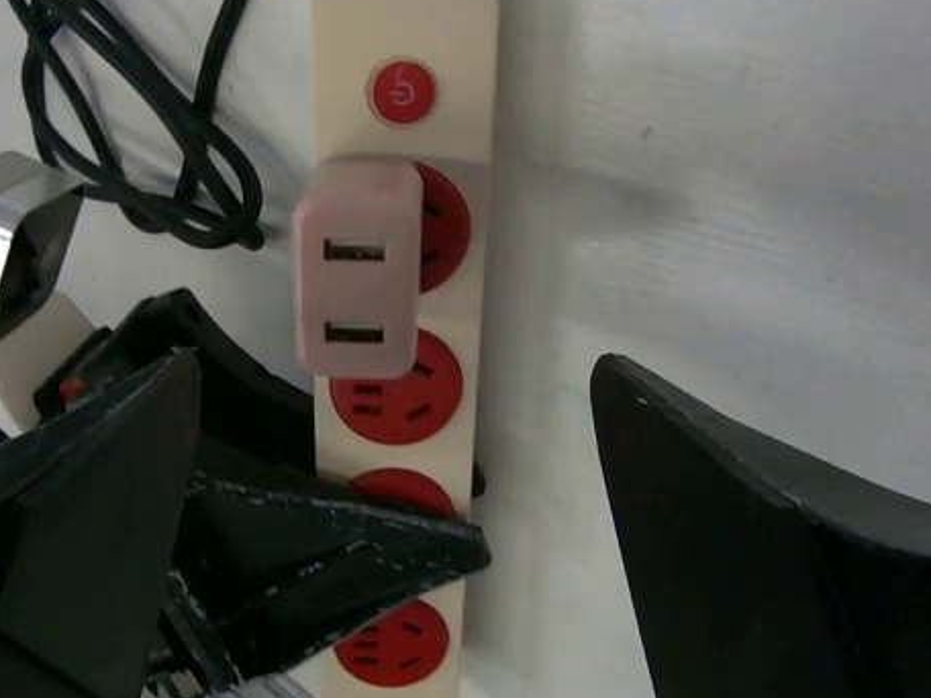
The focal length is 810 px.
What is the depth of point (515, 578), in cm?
27.7
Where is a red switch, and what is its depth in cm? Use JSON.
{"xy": [407, 90], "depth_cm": 19.3}
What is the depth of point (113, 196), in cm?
35.6
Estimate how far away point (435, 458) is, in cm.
23.0
